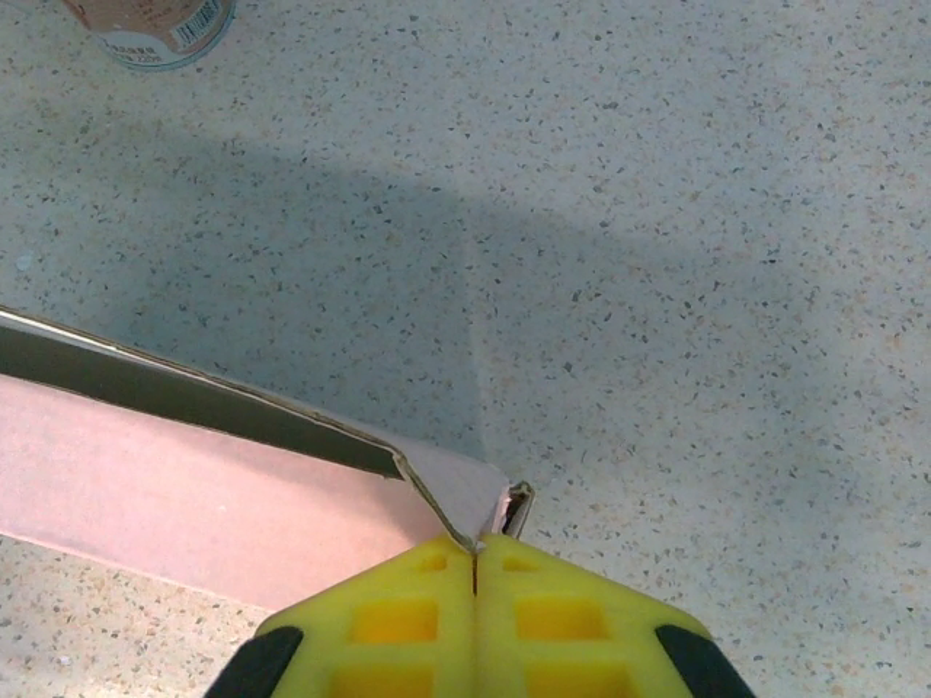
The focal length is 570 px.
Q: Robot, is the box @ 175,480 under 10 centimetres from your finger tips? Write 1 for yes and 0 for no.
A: 1
